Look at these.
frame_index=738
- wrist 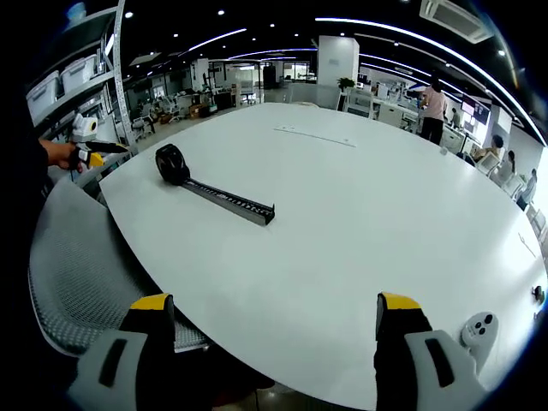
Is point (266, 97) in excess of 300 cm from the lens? Yes
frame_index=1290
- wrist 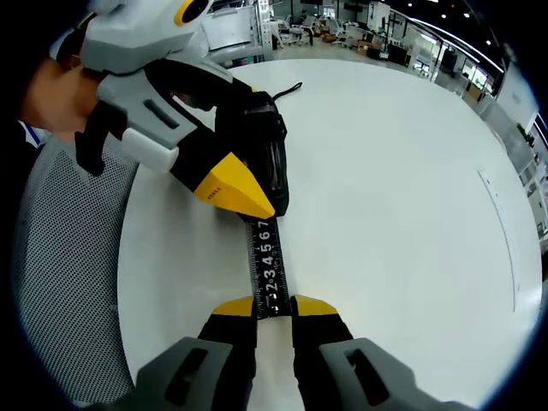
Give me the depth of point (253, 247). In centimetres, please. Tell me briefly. The scene depth at point (253, 247) is 12.8 cm.
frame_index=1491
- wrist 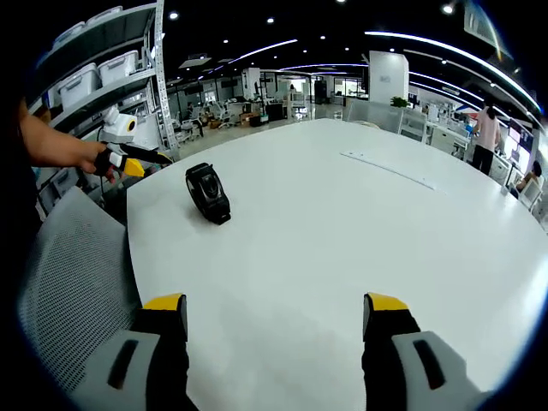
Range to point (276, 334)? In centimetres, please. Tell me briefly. The camera sees point (276, 334) at a depth of 14.8 cm.
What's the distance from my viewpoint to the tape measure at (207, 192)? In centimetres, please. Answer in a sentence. Measured from the camera, the tape measure at (207, 192) is 27.0 cm away.
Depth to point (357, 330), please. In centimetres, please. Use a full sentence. The distance between the camera and point (357, 330) comes out to 14.0 cm.
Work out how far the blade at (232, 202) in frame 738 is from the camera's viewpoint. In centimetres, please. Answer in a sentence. The range from the camera to the blade at (232, 202) in frame 738 is 29.9 cm.
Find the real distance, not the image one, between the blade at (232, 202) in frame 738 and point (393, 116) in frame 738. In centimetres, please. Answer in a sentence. A string stretched from the blade at (232, 202) in frame 738 to point (393, 116) in frame 738 would measure 302.2 cm.
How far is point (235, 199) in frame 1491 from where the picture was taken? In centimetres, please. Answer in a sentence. Judging by eye, point (235, 199) in frame 1491 is 33.8 cm from the camera.
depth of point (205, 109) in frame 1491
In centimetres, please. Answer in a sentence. From the lens, point (205, 109) in frame 1491 is about 450.8 cm away.
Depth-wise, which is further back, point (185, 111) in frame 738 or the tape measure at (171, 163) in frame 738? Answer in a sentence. Depth comparison of point (185, 111) in frame 738 and the tape measure at (171, 163) in frame 738: the farther is point (185, 111) in frame 738.
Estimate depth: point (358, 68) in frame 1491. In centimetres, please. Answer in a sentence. Seen from the camera, point (358, 68) in frame 1491 lies at a depth of 400.7 cm.
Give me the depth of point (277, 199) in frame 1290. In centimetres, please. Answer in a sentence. The distance between the lens and point (277, 199) in frame 1290 is 13.1 cm.
